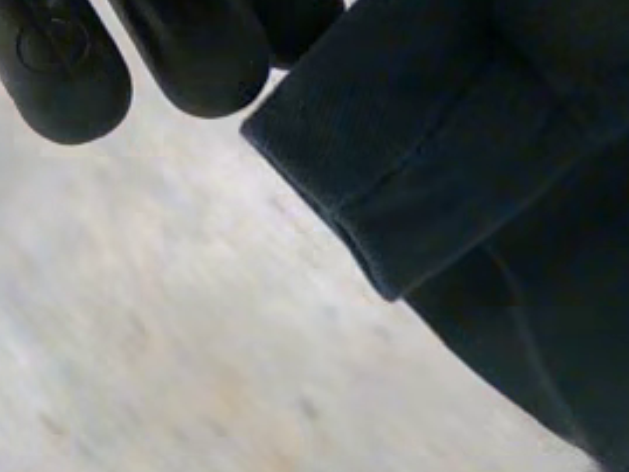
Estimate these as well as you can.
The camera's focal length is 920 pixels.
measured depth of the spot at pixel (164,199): 28.9 inches
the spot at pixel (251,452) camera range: 24.1 inches
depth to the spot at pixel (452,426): 23.0 inches
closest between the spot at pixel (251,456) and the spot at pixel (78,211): the spot at pixel (251,456)
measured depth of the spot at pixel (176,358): 26.1 inches
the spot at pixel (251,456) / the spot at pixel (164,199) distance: 8.8 inches
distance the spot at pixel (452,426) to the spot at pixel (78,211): 13.9 inches
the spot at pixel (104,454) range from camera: 25.3 inches
